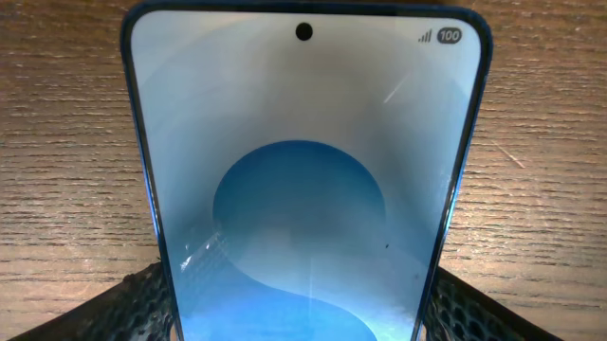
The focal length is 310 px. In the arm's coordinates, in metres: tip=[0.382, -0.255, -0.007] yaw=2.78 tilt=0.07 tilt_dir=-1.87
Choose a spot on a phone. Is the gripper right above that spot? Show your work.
Phone: at (306, 100)
Spot straight below the gripper: (301, 279)
Offset right in the picture ≈ 0.001 m
Offset up in the picture ≈ 0.056 m
Picture right, in the arm's axes = (cos(yaw), sin(yaw)) = (cos(2.78), sin(2.78)) = (-0.935, 0.354)
Picture up, in the arm's axes = (-sin(yaw), cos(yaw)) = (-0.354, -0.935)
Move = offset right × picture right + offset up × picture up = 0.001 × (-0.935, 0.354) + 0.056 × (-0.354, -0.935) = (-0.021, -0.052) m
Goal = tip + move = (0.382, -0.255) + (-0.021, -0.052) = (0.361, -0.307) m
Distance to move = √((-0.021)² + (-0.052)²) = 0.056 m
Lined up (within 0.02 m)? 0.056 ≥ 0.02, so no
